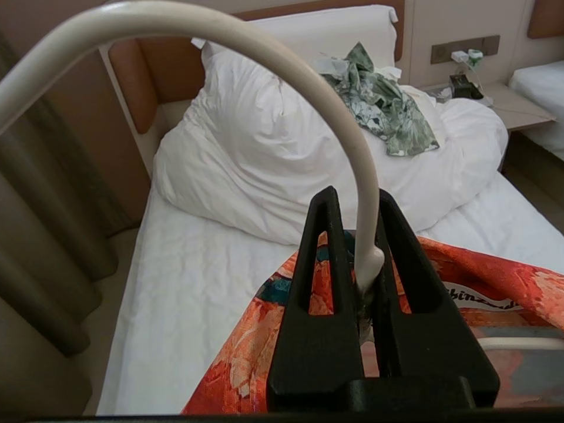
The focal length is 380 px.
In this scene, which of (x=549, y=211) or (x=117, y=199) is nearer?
(x=549, y=211)

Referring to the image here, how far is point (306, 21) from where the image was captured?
4.287 ft

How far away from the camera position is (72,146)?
1893mm

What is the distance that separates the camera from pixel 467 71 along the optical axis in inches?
73.19

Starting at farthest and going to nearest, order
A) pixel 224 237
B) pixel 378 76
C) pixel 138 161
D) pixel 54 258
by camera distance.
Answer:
pixel 138 161 > pixel 54 258 > pixel 224 237 > pixel 378 76

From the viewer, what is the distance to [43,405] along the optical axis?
4.108 ft

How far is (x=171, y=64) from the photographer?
63.05 inches

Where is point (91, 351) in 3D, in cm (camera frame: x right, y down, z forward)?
(-79.4, 58.6, 166.4)

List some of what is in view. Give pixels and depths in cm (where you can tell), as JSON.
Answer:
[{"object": "hanger", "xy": [304, 77]}, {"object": "green leafy garment", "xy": [387, 106], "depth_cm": 101.5}, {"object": "heaped duvet", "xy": [269, 164], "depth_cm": 103.0}]

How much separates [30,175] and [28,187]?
0.05 m

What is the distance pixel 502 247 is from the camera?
37.42 inches

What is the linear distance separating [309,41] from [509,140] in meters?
1.36

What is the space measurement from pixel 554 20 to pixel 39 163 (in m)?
2.43

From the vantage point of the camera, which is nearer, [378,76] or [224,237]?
[378,76]

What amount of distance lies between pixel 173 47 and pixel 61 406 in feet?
4.42

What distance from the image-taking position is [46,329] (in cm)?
143.8

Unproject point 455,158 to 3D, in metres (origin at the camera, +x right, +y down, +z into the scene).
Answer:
(0.497, -0.151, 1.057)

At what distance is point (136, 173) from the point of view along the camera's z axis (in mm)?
2031
